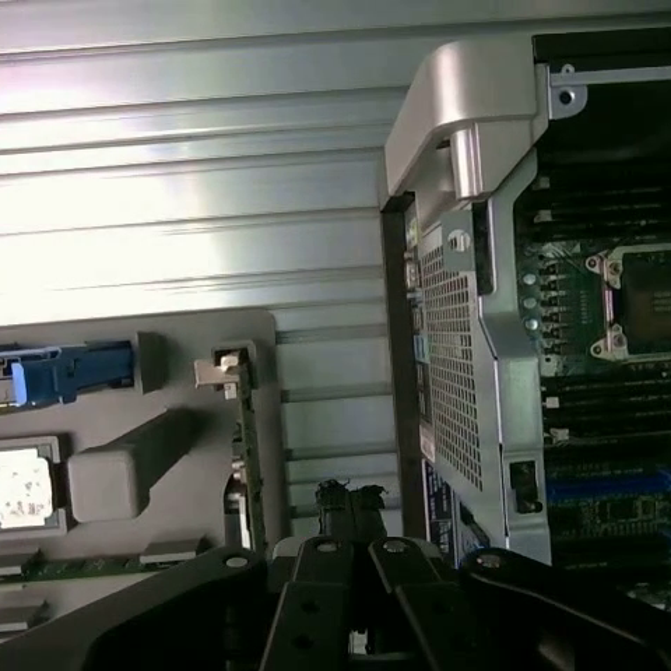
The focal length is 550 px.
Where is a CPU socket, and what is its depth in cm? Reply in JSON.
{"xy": [666, 292], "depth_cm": 35.3}
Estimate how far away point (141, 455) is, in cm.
23.9
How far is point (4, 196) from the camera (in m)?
0.367
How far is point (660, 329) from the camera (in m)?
0.353
